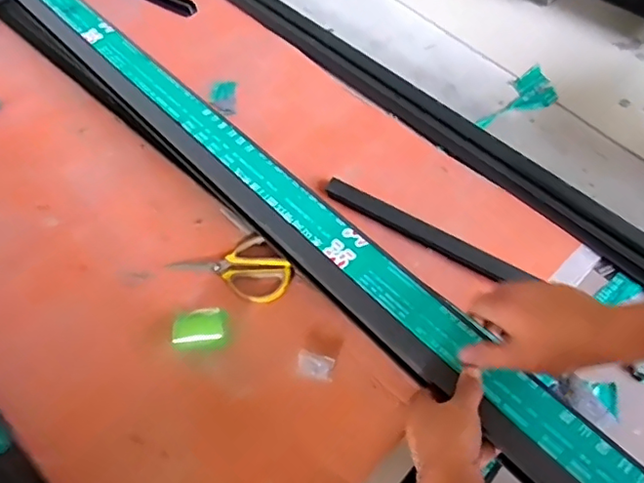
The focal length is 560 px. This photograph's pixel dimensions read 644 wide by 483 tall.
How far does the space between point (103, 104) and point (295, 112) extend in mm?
322

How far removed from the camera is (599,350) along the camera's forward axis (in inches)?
15.59

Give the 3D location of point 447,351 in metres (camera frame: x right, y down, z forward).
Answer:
(0.121, 0.104, 0.528)

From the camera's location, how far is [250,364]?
69.3 cm

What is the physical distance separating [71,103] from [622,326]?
0.918 meters

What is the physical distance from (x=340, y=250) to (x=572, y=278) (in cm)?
33.9

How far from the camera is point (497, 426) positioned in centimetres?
49.3

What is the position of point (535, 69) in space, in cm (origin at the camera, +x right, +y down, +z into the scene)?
(37.6, -30.2, 92.5)

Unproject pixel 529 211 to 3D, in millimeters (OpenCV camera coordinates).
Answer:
(292, -43, 754)

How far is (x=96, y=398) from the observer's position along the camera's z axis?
2.234 ft

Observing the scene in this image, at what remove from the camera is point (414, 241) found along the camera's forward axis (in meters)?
0.744

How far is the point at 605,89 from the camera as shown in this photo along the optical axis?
87.4 cm

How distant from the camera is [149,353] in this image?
709mm

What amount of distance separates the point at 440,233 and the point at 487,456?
29.6 centimetres

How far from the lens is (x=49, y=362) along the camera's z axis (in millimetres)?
704

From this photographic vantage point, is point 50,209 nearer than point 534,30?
Yes

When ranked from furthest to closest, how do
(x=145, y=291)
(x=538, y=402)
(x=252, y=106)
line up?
(x=252, y=106), (x=145, y=291), (x=538, y=402)

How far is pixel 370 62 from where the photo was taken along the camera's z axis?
3.110ft

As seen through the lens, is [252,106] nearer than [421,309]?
No

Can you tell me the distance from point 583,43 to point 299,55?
1.697 feet

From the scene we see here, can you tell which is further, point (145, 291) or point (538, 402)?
point (145, 291)

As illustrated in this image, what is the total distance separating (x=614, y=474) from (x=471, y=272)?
296 millimetres

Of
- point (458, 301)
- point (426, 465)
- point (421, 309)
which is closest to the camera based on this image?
point (426, 465)
